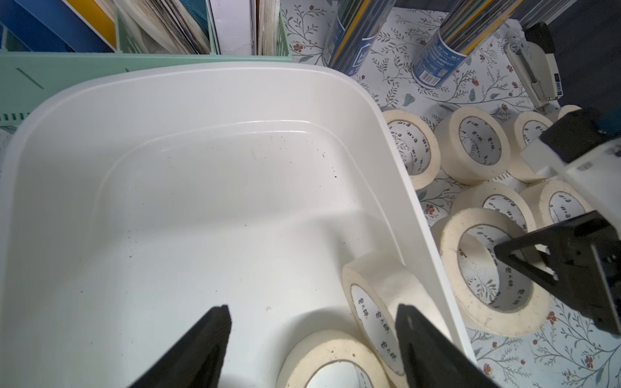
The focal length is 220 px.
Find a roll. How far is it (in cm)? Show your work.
Pixel: (412, 134)
Endpoints: (402, 110), (432, 180)
Size in the image = sqrt((432 - 402)^2 + (180 - 110)^2) = 76 px
Physical size: about 10.6 cm
Distance = focal length * physical size / size in the image = 220 * 10.6 / 76 = 30.7 cm
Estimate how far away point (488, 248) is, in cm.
25.5
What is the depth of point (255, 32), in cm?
25.1
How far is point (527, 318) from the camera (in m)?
0.202
